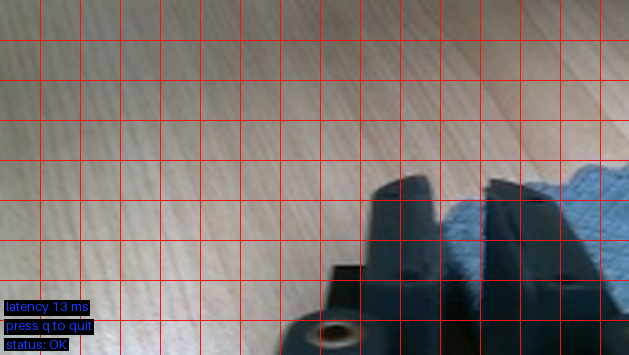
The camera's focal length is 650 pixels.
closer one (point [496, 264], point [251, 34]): point [496, 264]
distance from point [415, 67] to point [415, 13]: 1.6 centimetres
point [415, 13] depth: 14.6 centimetres
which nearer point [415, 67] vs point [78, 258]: point [78, 258]
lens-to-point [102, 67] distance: 14.0 centimetres
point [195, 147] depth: 12.8 centimetres
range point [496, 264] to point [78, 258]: 7.1 centimetres
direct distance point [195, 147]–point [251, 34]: 3.1 centimetres
